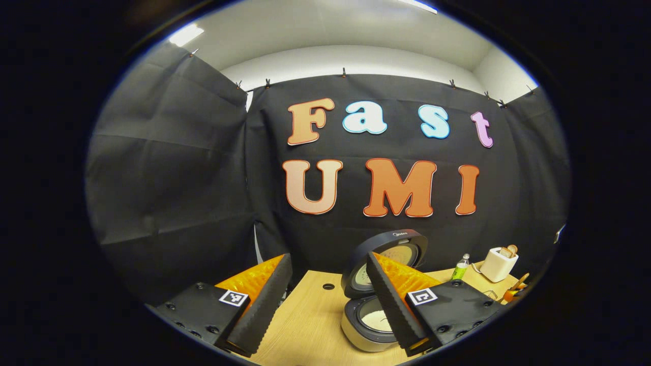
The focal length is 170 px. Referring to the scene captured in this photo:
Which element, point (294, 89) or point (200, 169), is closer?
point (200, 169)

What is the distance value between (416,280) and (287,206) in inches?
33.97

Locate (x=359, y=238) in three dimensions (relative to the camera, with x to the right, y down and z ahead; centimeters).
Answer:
(17.3, 30.7, 77.6)

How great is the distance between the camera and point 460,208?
64.0 centimetres

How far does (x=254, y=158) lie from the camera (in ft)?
3.083

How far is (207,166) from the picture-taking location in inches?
24.94

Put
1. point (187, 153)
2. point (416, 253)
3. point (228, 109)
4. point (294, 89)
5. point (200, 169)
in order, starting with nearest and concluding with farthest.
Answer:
point (416, 253)
point (187, 153)
point (200, 169)
point (228, 109)
point (294, 89)

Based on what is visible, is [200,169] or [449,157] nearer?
[200,169]

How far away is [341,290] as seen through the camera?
2.022 feet

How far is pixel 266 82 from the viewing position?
37.60 inches

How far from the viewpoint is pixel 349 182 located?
2.580ft

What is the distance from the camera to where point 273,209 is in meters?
0.969

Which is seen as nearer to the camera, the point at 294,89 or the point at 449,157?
the point at 449,157

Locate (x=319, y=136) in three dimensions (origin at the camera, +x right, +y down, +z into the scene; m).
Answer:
(-0.037, -0.302, 0.841)

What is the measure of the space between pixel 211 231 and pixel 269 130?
0.742 metres

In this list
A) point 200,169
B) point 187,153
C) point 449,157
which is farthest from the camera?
point 449,157

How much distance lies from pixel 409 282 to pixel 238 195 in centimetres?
95.0

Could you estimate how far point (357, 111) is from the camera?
2.641 feet

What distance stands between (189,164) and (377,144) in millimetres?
901

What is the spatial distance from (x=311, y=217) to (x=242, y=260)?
1.686 ft

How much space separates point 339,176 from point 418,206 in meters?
0.433

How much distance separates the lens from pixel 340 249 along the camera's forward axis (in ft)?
2.664

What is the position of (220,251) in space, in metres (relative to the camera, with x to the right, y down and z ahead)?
(-0.525, 0.373, 0.628)
